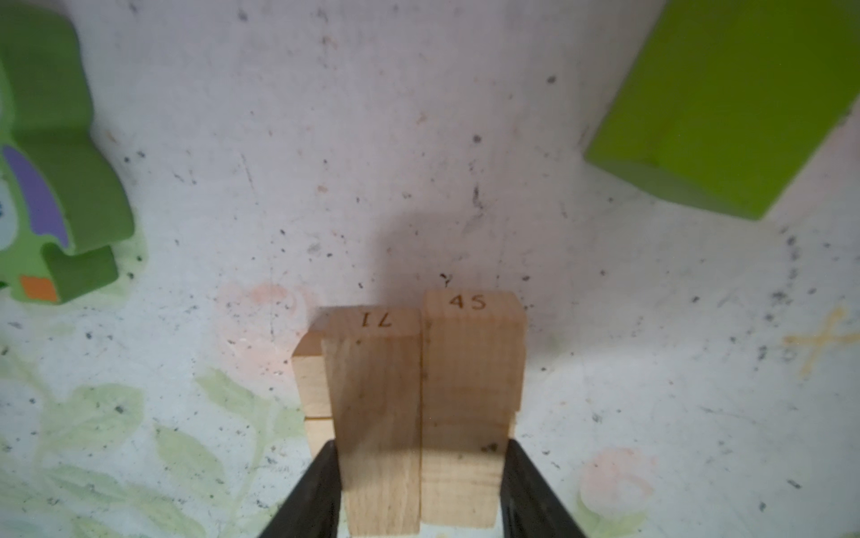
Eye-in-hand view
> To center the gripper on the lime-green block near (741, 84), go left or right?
right
